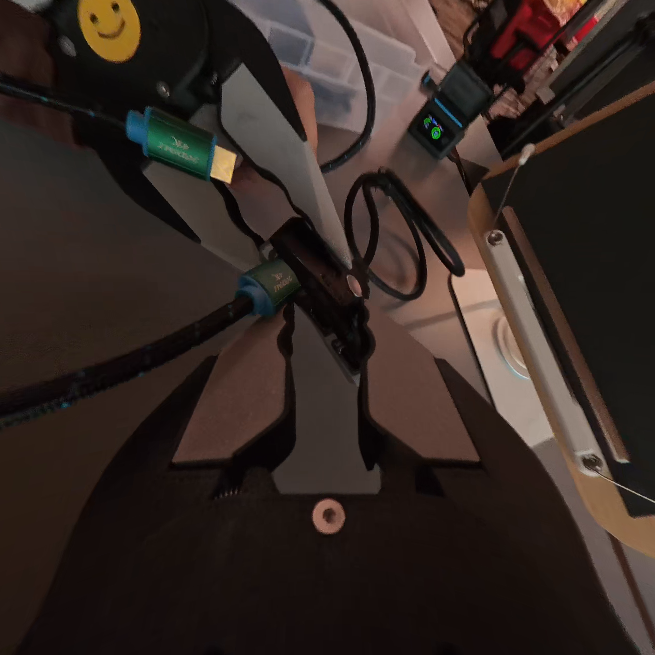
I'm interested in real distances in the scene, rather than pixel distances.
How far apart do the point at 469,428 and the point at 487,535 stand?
0.027 meters

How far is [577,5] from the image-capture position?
73.43 inches

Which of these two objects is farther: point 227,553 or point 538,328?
point 538,328

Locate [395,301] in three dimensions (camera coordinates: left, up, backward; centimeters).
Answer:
(-7.3, 2.8, -29.6)

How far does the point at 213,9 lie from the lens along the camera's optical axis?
0.381 ft

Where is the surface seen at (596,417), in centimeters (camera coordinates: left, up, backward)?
(-19.9, -6.6, -20.3)

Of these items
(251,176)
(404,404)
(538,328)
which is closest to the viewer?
(404,404)

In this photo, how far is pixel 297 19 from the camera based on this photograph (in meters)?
0.235

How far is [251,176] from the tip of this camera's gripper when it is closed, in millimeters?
184

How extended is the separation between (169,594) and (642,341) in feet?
0.970

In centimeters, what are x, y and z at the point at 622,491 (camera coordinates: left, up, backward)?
(-20.8, -11.6, -19.4)

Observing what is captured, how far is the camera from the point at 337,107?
1.072 feet

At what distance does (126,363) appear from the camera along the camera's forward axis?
0.071 metres

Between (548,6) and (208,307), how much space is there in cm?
313.7

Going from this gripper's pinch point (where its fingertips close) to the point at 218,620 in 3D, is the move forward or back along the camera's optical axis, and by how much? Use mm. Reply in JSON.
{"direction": "back", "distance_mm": 114}

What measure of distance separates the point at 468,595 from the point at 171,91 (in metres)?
0.189

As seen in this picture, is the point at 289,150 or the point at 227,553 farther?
the point at 289,150

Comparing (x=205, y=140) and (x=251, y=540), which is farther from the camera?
(x=205, y=140)

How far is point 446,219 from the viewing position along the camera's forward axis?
39.8cm

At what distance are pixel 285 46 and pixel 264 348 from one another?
1.000 ft

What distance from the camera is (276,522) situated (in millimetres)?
49

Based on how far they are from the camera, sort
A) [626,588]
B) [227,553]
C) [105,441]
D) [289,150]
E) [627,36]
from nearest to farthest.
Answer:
[227,553]
[289,150]
[105,441]
[626,588]
[627,36]

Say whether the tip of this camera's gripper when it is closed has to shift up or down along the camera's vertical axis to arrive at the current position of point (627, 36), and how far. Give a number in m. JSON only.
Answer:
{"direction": "up", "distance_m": 0.494}

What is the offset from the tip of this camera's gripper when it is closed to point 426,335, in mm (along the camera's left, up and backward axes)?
(-109, -23, -147)

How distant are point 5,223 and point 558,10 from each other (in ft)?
10.344

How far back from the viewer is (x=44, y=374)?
0.153 meters

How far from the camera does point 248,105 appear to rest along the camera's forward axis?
125mm
